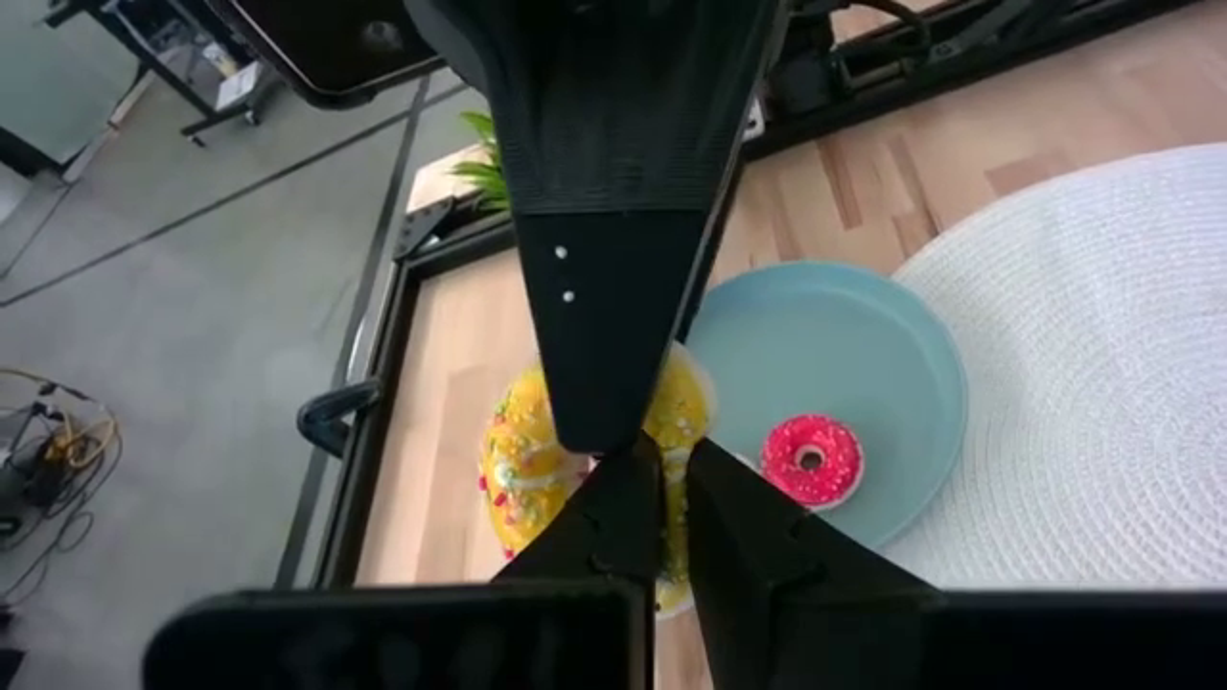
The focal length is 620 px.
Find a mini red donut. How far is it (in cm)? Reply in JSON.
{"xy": [811, 447], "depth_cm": 31.2}
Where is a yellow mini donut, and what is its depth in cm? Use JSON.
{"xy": [533, 472], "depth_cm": 10.7}
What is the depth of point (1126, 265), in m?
0.309
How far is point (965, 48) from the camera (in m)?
0.399
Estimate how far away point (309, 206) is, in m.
2.676
